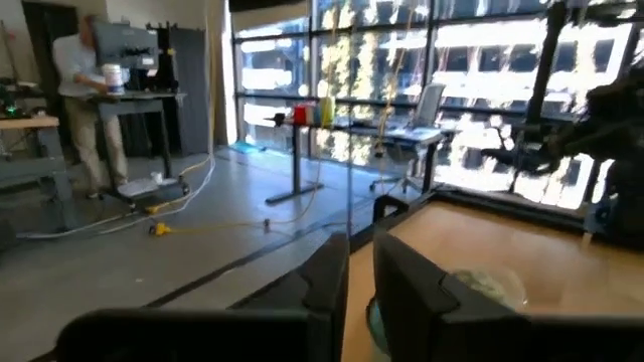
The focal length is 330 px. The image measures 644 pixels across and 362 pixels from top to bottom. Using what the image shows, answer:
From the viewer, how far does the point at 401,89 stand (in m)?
3.073

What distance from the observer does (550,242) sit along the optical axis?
0.583 metres

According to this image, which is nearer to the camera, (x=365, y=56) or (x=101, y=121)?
(x=101, y=121)

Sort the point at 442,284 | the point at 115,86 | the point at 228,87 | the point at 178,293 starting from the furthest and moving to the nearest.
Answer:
1. the point at 228,87
2. the point at 115,86
3. the point at 178,293
4. the point at 442,284

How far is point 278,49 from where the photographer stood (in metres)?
3.801

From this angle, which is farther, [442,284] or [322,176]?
[322,176]

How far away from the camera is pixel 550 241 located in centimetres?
58.3

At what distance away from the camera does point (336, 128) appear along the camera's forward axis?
2096 mm

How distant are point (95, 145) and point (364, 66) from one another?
2.475 m

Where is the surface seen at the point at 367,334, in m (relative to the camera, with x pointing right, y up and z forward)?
(0.049, -0.172, 0.370)

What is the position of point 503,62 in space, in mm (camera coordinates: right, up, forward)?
(1392, 945, 2515)

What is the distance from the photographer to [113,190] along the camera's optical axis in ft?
8.185

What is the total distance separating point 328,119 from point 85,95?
5.728 ft

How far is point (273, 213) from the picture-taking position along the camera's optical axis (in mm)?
2490

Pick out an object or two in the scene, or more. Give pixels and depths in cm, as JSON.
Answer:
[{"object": "person", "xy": [87, 91], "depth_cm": 228.5}]

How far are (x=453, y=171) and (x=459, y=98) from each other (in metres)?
0.641

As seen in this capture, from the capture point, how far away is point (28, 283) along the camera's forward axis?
1640 mm

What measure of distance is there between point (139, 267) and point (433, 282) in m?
2.059
